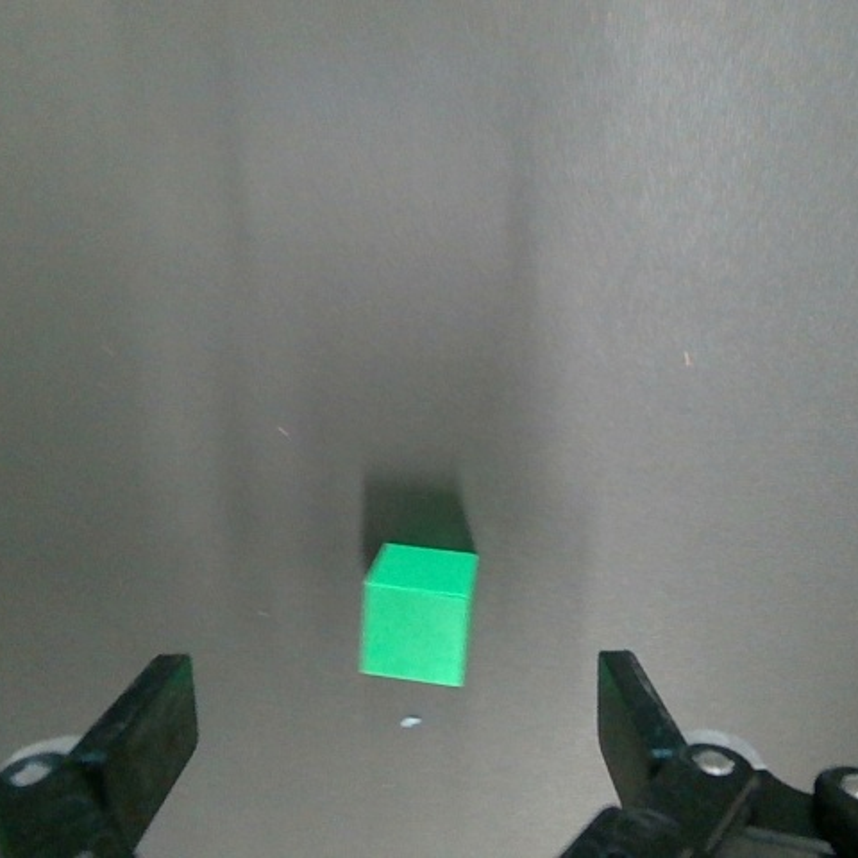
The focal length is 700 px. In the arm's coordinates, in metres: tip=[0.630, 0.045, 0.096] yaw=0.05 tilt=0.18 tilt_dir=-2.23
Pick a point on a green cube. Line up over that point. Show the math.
Green cube: at (419, 588)
Going straight down, the gripper lands at: (435, 575)
Offset right in the picture ≈ -0.005 m
Offset up in the picture ≈ -0.002 m
Picture right, in the arm's axes = (cos(yaw), sin(yaw)) = (cos(0.05), sin(0.05)) = (0.999, 0.050)
Picture up, in the arm's axes = (-sin(yaw), cos(yaw)) = (-0.050, 0.999)
Move = offset right · picture right + offset up · picture up = -0.005 · (0.999, 0.050) + (-0.002) · (-0.050, 0.999) = (-0.005, -0.002) m
Goal = tip + move = (0.630, 0.045) + (-0.005, -0.002) = (0.625, 0.043) m
Distance to move = √((-0.005)² + (-0.002)²) = 0.005 m
Lined up before the move (within 0.02 m)? 0.005 < 0.02, so yes
